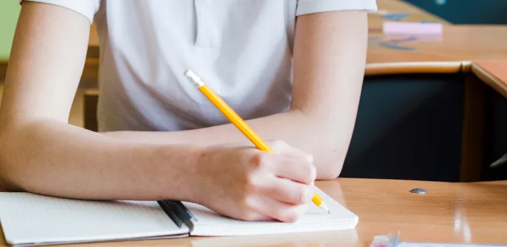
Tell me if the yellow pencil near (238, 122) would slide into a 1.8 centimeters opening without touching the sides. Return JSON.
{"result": true}

